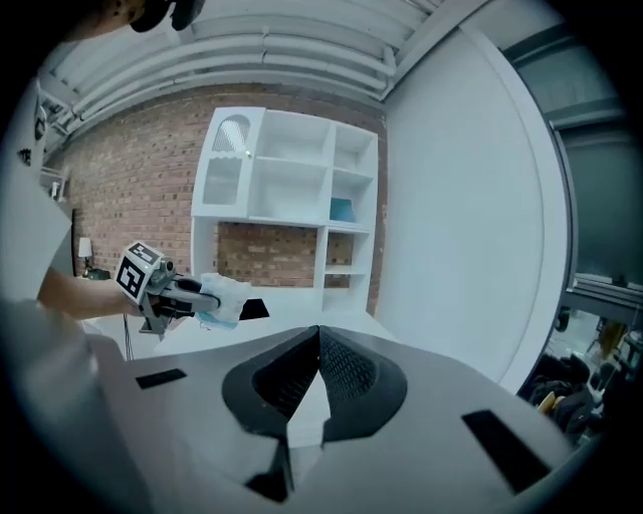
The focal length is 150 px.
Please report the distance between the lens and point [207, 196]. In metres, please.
0.635
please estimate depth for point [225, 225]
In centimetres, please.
94.6
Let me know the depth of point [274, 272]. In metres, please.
1.064
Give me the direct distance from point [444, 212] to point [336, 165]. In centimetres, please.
78.1
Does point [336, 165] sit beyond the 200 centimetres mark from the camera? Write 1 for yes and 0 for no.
0
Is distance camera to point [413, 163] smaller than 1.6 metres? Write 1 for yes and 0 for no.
1
